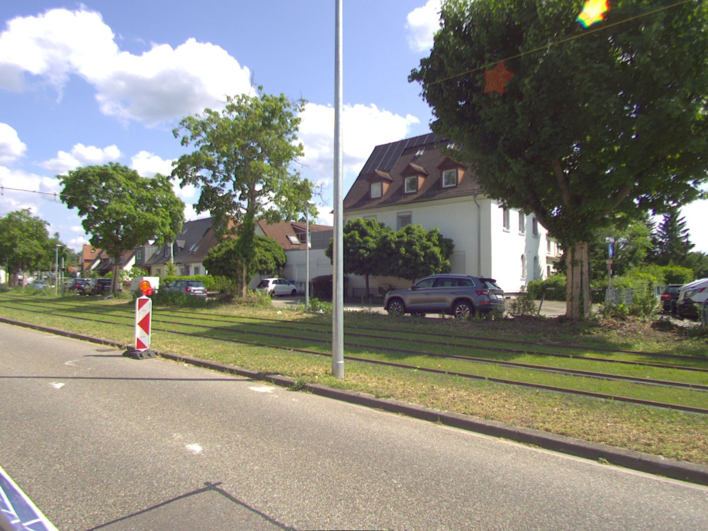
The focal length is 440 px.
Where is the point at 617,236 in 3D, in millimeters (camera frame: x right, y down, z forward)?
(8048, -849, 13624)

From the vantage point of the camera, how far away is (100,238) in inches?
1381

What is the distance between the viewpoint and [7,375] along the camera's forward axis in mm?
7922

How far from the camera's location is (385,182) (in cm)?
3397

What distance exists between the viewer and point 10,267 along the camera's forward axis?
68.4m

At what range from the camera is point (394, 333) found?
586 inches

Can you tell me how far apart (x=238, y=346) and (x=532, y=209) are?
10084 millimetres

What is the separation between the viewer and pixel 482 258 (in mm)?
26689

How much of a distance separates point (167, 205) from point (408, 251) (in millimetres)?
20873

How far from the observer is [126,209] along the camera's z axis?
108ft

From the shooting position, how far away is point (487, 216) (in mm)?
26612

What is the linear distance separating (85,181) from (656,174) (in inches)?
1336

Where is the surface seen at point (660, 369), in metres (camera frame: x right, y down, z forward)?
(5.97, 1.96, 8.72)

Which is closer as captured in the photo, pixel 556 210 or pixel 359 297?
pixel 556 210

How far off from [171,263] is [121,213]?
81.9 feet

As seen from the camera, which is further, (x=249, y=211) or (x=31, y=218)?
(x=31, y=218)

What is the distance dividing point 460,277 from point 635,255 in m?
25.2

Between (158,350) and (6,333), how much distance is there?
963 centimetres

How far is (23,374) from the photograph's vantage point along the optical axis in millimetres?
8069

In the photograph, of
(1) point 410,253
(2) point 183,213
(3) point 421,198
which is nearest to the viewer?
(1) point 410,253

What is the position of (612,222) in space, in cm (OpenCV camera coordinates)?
(784, -127, 1351)

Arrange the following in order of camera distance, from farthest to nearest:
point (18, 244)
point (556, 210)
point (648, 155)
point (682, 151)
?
1. point (18, 244)
2. point (556, 210)
3. point (648, 155)
4. point (682, 151)

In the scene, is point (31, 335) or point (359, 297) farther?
point (359, 297)
